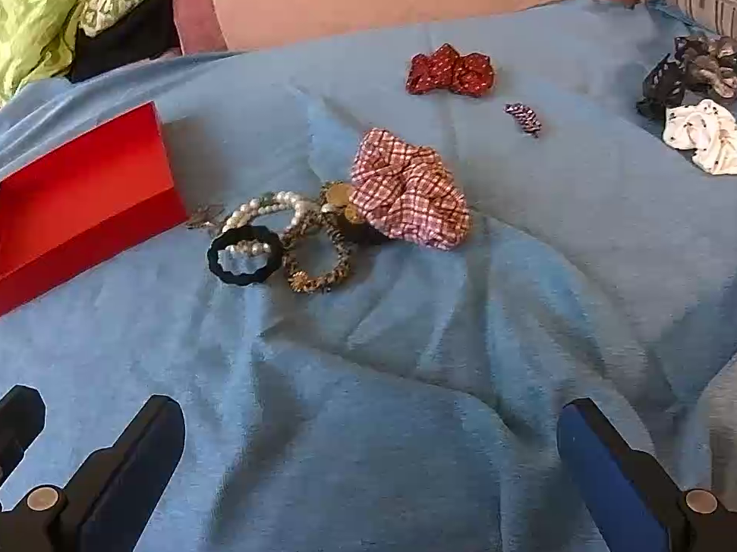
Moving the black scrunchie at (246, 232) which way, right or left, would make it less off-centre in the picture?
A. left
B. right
B
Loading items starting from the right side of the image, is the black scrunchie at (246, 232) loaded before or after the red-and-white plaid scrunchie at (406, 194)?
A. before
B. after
B
